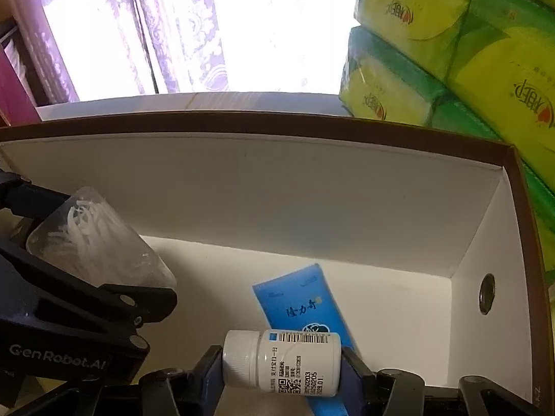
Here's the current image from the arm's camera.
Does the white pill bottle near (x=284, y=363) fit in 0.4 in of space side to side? No.
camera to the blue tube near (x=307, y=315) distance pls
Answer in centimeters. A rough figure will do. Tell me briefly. Seen from the camera, the blue tube near (x=307, y=315) lies at a depth of 22 cm.
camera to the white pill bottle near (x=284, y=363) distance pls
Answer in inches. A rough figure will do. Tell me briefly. Looking through the camera, the white pill bottle near (x=284, y=363) is about 5 in away.
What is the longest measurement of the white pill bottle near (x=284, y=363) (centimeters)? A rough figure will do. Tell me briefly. Judging from the image, the white pill bottle near (x=284, y=363) is about 4 cm long.
